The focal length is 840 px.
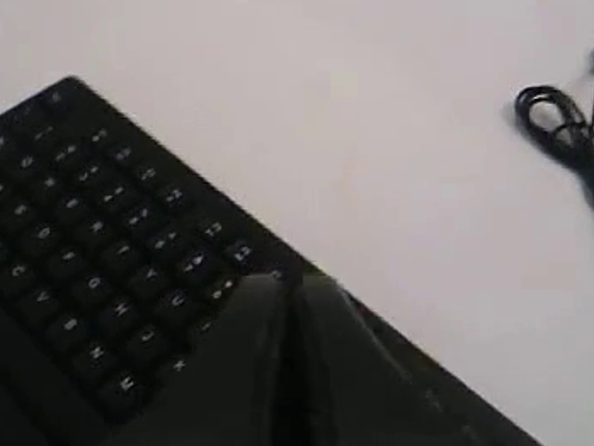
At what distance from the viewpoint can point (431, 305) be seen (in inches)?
15.42

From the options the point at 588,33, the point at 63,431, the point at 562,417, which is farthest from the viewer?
the point at 588,33

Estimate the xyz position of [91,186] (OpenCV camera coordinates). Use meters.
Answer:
(-0.098, -0.017, 0.396)

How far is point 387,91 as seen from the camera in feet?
1.59

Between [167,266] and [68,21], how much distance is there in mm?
221

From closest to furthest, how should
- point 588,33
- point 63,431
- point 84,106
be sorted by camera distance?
point 63,431
point 84,106
point 588,33

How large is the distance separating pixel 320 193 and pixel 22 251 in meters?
0.15

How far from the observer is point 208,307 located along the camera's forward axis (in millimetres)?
357

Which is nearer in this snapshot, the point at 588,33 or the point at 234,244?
the point at 234,244

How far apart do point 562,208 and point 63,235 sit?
0.812 feet

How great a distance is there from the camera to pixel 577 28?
0.54 m

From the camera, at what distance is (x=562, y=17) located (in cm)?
54.1

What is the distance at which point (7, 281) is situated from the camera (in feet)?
1.19

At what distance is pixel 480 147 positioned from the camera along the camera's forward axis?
0.46 m

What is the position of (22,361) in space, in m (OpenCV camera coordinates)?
(-0.110, 0.055, 0.341)

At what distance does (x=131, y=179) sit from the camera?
400 millimetres

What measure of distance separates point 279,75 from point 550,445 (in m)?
0.25

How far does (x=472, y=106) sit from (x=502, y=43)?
0.218 ft

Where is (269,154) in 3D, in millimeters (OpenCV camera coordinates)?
(-15, -37, 448)

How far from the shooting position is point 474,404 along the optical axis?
13.43 inches

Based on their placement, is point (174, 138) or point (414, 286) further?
point (174, 138)

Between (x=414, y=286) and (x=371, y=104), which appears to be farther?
(x=371, y=104)

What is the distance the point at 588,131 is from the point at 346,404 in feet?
1.34
